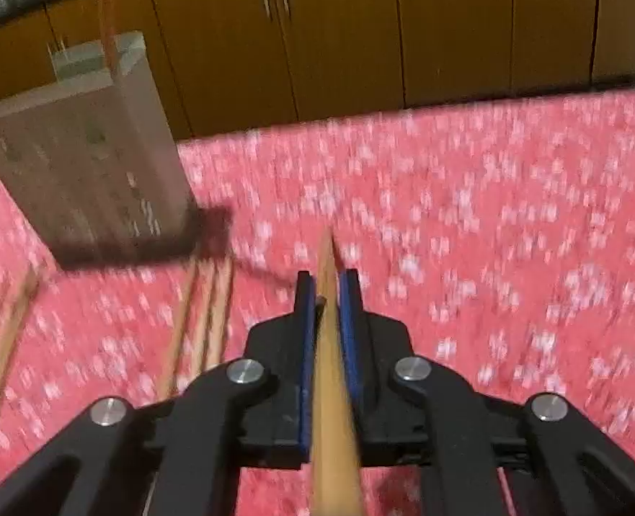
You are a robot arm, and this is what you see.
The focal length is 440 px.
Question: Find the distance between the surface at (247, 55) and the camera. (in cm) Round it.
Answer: about 130 centimeters

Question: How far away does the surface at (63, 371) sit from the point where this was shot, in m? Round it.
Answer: about 0.25 meters

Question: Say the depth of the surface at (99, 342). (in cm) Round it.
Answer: about 27 centimeters

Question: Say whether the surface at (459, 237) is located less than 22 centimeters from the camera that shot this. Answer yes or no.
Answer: no

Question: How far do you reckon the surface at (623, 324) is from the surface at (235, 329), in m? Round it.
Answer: about 0.23 meters

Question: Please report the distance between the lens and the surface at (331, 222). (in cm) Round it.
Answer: about 32 centimeters

